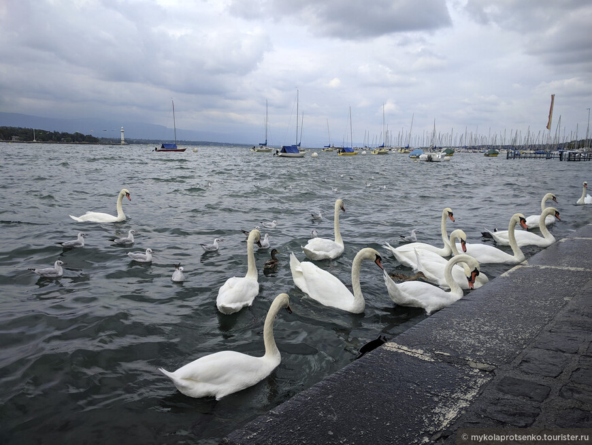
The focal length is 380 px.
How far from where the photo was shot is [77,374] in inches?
159

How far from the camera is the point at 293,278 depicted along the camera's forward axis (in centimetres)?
670

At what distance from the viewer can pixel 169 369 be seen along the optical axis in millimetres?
4176

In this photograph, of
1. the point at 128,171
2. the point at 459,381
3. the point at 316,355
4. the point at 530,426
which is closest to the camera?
the point at 530,426

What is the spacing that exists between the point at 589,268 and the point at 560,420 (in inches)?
160

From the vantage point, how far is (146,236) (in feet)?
33.4

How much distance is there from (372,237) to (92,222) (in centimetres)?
823

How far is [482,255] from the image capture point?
25.9 feet

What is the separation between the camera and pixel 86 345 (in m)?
4.57

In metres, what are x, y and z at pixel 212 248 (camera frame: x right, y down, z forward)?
(-1.91, 0.59, 8.70)

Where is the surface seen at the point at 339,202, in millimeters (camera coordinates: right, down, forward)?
(1148, -524, 10102)

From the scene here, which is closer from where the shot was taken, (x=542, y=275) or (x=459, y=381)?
(x=459, y=381)

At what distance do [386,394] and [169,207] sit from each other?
1333 centimetres

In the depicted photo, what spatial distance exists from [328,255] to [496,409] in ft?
20.4

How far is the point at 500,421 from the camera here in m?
2.04

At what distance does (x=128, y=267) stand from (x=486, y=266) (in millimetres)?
7238

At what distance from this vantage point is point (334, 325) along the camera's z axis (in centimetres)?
530

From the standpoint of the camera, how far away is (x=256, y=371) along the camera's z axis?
3.87 metres

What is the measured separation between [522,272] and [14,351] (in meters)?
6.46

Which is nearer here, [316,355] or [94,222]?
[316,355]

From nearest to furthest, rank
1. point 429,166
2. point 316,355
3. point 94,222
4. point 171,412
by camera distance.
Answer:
point 171,412
point 316,355
point 94,222
point 429,166

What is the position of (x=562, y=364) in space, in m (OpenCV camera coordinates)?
(1.80, 0.96, 2.57)

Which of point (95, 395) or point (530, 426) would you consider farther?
point (95, 395)
